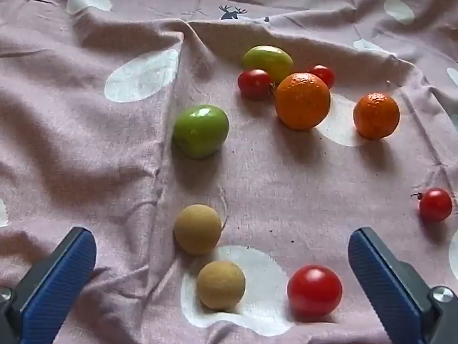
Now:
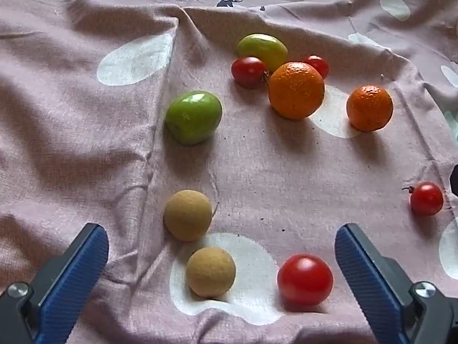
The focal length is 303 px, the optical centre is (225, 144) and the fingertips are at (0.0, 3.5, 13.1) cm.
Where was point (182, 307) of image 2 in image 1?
[193, 319]
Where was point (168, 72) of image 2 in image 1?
[174, 87]
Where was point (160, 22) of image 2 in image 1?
[165, 37]
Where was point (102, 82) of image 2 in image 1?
[109, 98]
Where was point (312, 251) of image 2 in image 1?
[322, 261]
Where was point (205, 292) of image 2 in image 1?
[216, 304]
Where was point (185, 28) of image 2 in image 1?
[190, 43]
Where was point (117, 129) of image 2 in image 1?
[126, 146]
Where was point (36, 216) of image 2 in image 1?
[48, 233]
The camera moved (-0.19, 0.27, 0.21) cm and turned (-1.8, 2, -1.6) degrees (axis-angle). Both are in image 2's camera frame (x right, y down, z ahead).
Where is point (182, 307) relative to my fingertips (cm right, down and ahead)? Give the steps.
Match in image 1: (193, 319)
Lens distortion: too large to triangulate
Depth: about 12.7 cm
Right of the camera: about -2.0 cm
Down from the camera: about 7.7 cm
From the fingertips = (right, down, depth) - fingertips = (-2.0, 7.7, 12.7) - (0.0, 3.5, 13.1) = (-2.0, 4.2, -0.4) cm
Is that point where the fingertips would close? no
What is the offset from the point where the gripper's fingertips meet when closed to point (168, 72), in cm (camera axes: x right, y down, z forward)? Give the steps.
Match in image 1: (174, 87)
Lens distortion: small
Corrected for the turn = (174, 87) rotated by (1.8, -2, 1.6) degrees = (164, 75)
Disparity in x = 164 - 168 = -4 px, too small to triangulate
Depth: about 21.4 cm
Right of the camera: about -4.2 cm
Down from the camera: about -5.3 cm
From the fingertips = (right, down, depth) - fingertips = (-4.2, -5.3, 21.4) - (0.0, 3.5, 13.1) = (-4.2, -8.8, 8.3) cm
Is that point where the fingertips would close? no
